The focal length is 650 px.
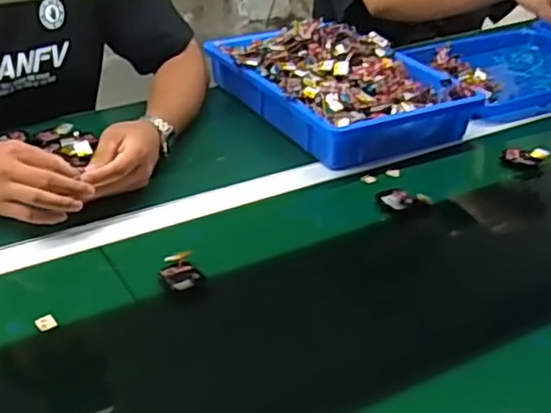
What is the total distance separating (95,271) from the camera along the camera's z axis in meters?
0.656

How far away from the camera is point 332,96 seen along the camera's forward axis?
87.4 cm

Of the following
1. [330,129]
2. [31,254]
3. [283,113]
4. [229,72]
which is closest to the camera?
[31,254]

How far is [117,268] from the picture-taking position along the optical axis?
2.113 ft

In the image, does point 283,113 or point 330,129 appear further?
point 283,113

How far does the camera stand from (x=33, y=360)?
0.982 metres

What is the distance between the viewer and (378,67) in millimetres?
970

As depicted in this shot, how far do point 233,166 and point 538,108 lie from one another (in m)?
0.482

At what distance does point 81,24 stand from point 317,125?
0.353 meters

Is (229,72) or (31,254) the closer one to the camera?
(31,254)

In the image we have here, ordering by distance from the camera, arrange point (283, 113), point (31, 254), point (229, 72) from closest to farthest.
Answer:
point (31, 254), point (283, 113), point (229, 72)

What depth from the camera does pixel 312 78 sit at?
0.923m

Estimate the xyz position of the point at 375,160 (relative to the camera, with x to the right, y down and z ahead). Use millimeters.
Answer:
(121, -56, 842)

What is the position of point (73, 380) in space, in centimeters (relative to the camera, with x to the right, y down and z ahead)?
(-32.5, 27.9, 99.6)

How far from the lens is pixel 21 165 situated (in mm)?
635

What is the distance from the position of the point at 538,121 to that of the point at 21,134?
2.424ft

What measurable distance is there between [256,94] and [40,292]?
1.422ft

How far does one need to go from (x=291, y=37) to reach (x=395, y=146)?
0.255 meters

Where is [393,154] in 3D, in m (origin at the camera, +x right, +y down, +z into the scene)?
(0.146, -0.064, 0.857)

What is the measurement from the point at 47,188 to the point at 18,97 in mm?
290

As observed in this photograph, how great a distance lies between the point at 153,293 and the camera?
2.025 ft

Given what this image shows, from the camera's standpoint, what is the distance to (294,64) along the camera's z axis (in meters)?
0.932
